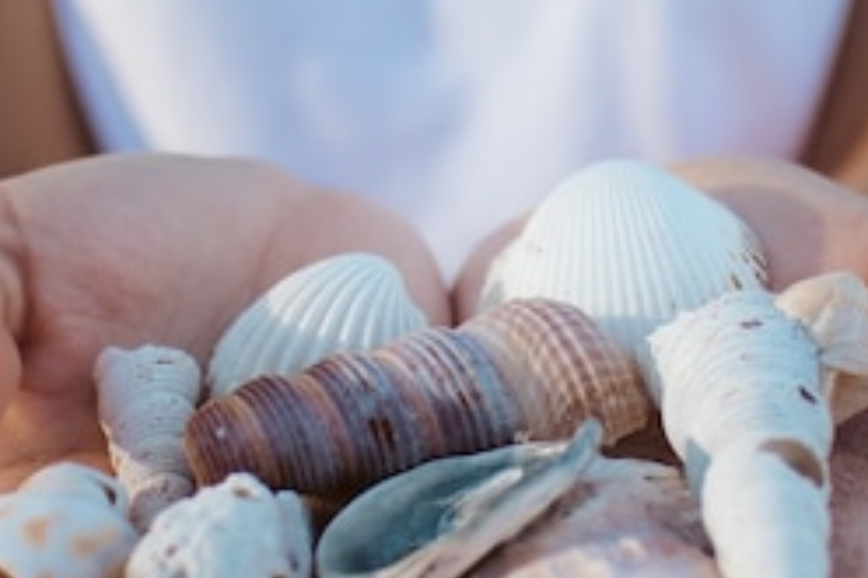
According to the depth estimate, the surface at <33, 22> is 20.7 inches from the camera.
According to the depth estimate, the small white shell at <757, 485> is 14.5 inches from the camera.
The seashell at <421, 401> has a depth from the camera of 16.2 inches.
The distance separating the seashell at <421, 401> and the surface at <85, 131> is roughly 6.5 inches.
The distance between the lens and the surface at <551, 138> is 21.0 inches.
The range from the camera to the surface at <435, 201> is 21.4 inches.
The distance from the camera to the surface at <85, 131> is 21.7 inches.
